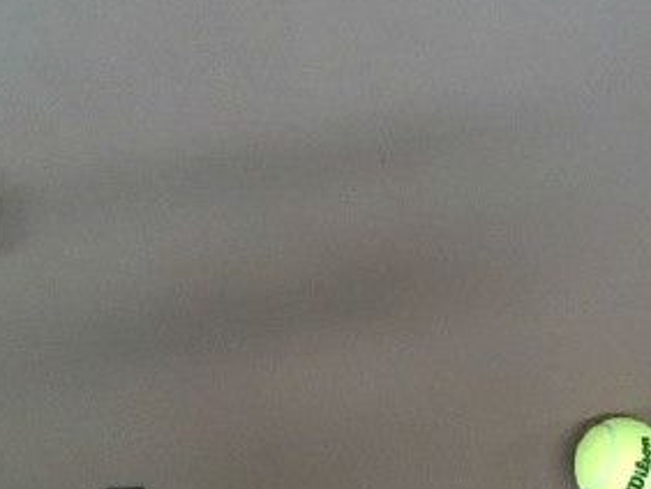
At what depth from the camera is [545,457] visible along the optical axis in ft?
2.205

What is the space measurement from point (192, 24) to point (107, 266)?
0.623 feet

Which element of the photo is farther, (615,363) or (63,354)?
(63,354)

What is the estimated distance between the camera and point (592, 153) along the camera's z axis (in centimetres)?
60.0

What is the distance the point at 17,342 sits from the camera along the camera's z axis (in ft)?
2.359

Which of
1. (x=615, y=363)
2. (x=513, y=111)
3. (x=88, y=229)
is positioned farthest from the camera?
(x=88, y=229)

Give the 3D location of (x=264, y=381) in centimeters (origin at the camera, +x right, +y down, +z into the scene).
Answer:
(-4.3, 10.1, 69.4)

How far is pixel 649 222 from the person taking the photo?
0.606 m

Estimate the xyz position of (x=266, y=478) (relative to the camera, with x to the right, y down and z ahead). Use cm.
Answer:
(-4.2, 17.8, 71.7)

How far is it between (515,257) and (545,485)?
18.4 centimetres

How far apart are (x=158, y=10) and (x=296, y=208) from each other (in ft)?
0.545

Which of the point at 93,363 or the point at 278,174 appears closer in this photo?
the point at 278,174

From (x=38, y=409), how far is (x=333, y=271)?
0.839ft

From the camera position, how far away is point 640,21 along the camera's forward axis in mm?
569

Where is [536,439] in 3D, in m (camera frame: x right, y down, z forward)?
(0.159, 0.147, 0.669)

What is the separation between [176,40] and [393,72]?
0.151 metres

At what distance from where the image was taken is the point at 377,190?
2.085 feet

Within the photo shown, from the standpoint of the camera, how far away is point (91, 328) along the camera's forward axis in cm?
70.5

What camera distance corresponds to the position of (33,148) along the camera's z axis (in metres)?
0.672

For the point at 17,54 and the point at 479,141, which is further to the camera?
the point at 17,54

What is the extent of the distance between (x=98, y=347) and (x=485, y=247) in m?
0.299

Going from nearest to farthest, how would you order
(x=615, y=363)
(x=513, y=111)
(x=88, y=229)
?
(x=513, y=111)
(x=615, y=363)
(x=88, y=229)

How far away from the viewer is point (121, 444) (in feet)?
2.392
